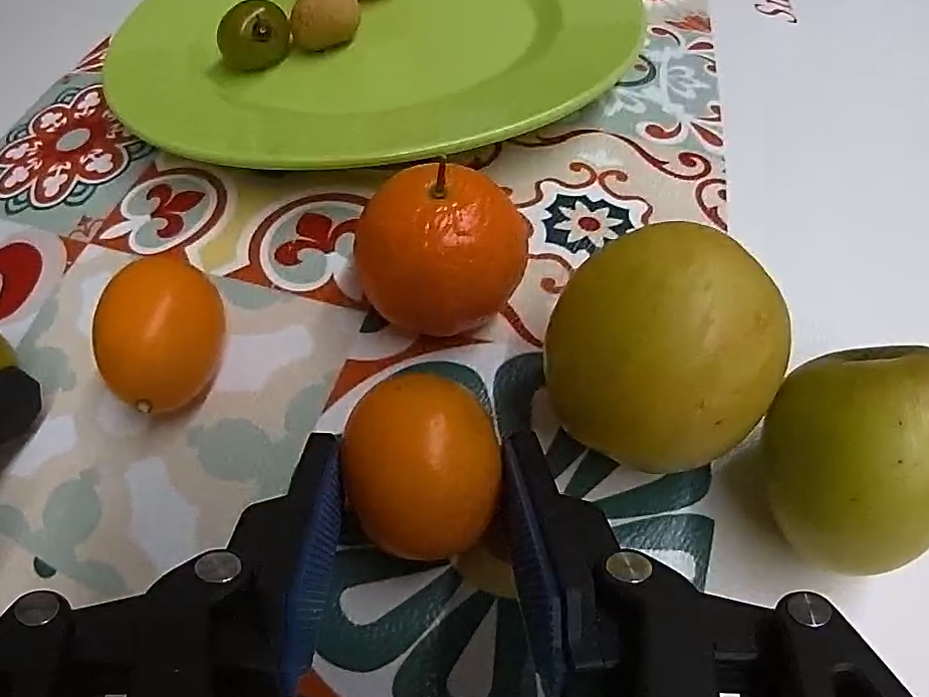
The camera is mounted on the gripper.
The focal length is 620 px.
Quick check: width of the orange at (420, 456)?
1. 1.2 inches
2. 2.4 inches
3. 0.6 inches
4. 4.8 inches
1. 1.2 inches
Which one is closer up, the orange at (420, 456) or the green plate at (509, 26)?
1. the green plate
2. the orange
2. the orange
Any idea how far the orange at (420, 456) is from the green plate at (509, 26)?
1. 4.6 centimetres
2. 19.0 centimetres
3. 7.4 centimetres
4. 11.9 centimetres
2. 19.0 centimetres
